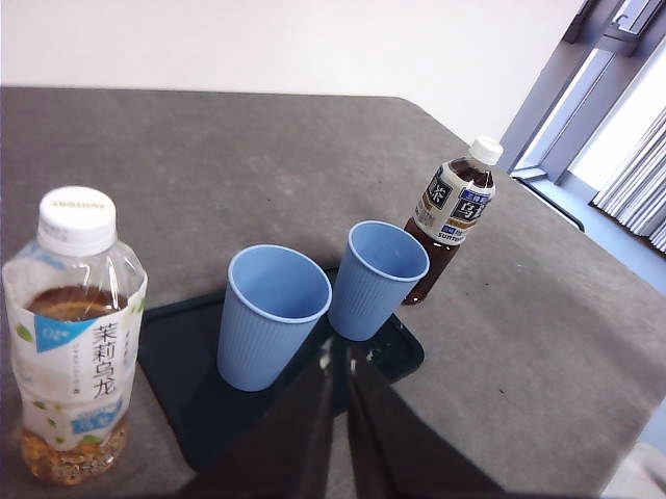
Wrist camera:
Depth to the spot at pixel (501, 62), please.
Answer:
1411 millimetres or so.
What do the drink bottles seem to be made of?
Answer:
Clear plastic.
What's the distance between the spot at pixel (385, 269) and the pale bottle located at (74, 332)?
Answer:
Best guess: 330 millimetres.
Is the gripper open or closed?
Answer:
It looks nearly closed.
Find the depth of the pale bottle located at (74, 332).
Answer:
Roughly 220 millimetres.
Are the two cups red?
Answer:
No, they're blue.
